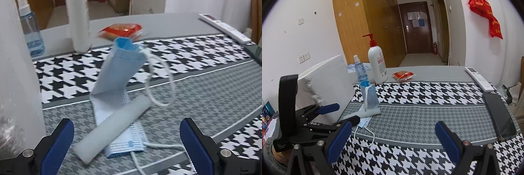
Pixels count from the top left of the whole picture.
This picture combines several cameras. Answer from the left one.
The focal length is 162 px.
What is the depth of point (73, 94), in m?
0.216
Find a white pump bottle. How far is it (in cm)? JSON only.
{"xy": [78, 11], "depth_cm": 24.5}
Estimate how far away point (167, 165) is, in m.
0.140
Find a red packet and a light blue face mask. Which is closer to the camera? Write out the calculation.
Red packet: at (122, 30), depth: about 32.3 cm
Light blue face mask: at (117, 77), depth: about 18.1 cm
Comparison: 18.1 < 32.3
Closer: light blue face mask
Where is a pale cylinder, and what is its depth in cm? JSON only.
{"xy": [112, 133], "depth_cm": 15.5}
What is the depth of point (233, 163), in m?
0.057
